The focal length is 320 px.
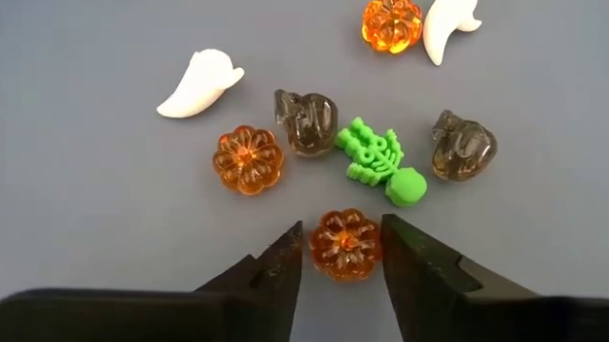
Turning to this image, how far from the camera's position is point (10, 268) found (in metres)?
0.10

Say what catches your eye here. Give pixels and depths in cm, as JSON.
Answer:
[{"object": "green skeleton", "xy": [380, 163], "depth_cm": 10.1}]

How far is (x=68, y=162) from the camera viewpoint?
0.358ft

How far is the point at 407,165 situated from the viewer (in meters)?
0.11

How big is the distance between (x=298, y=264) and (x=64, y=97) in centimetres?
10.4

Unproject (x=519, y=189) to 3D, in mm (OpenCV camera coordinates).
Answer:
(78, 7, 114)

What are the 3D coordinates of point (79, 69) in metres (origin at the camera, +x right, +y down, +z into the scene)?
(-0.084, -0.038, 0.117)

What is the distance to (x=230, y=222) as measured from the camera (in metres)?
0.11

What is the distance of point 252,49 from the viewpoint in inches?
4.80

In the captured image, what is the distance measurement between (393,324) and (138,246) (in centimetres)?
8.8

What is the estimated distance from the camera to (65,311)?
0.117 feet

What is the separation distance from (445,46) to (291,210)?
90 mm

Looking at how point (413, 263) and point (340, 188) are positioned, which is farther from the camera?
point (340, 188)

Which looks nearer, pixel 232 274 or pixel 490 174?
pixel 232 274

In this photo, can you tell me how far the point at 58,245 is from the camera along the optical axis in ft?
0.34

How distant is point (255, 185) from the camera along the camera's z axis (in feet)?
0.33

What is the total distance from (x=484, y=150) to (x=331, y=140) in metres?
0.05

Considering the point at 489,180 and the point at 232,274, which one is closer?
the point at 232,274
